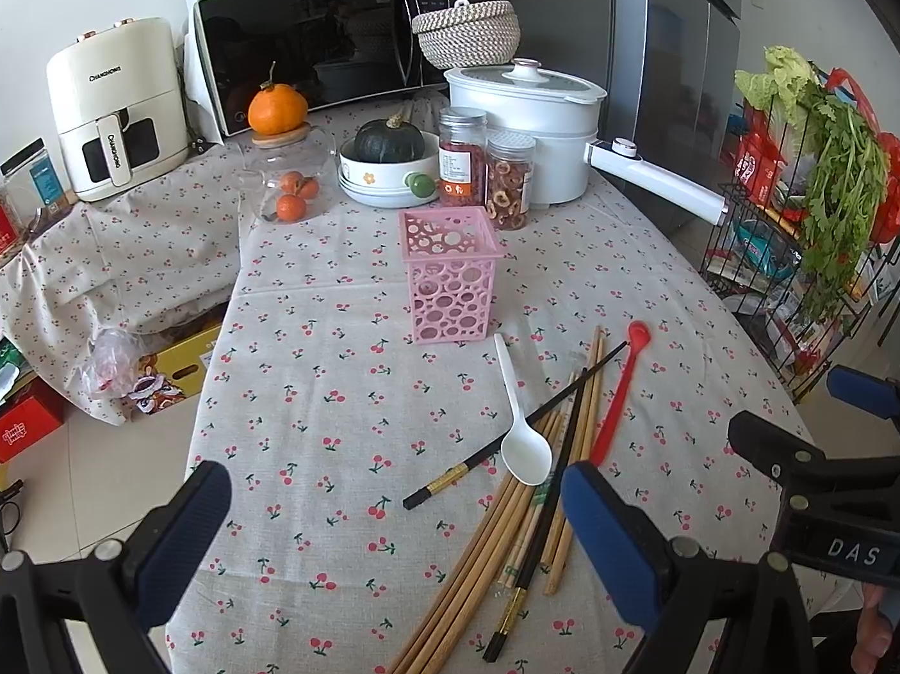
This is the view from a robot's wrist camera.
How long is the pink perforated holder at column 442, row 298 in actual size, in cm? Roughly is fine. close to 12 centimetres
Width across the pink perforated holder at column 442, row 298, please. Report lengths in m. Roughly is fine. Maybe 0.07 metres.
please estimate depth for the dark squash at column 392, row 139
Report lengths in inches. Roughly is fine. The camera is 19 inches from the dark squash at column 392, row 139.
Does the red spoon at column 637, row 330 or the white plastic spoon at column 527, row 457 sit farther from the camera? The red spoon is the farther one.
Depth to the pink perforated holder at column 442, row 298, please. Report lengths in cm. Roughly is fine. That's 32 centimetres.
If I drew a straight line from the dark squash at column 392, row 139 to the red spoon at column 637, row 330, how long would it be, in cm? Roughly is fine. 38 centimetres or so.
